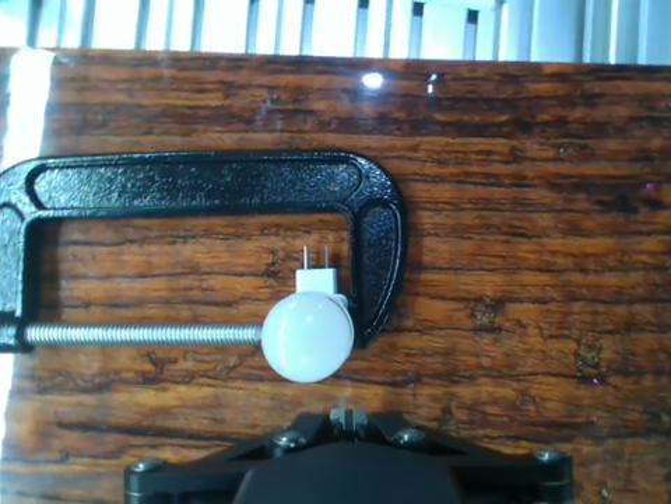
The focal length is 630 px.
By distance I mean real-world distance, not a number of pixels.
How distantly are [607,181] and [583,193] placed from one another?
19 mm

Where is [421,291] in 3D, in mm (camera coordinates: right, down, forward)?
(61, 28, 446)

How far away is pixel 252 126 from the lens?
0.458 m

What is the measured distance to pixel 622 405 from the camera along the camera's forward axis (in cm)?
43.5

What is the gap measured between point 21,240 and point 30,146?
0.070 m

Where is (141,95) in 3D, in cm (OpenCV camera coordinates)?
(-14.0, -11.3, 46.3)

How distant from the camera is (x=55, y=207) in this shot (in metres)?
0.448

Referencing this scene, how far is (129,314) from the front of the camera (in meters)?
0.455

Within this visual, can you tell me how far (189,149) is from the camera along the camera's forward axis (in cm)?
45.9

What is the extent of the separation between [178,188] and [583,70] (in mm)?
301

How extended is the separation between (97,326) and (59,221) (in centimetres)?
8.4

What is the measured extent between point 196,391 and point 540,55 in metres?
0.344

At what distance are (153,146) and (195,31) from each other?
90mm

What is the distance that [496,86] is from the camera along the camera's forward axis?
0.452m

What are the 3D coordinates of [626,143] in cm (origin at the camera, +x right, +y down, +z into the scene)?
(20.9, -7.8, 44.5)

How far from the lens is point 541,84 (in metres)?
0.451

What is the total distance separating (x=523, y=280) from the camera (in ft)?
1.455

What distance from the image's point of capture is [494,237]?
446 mm
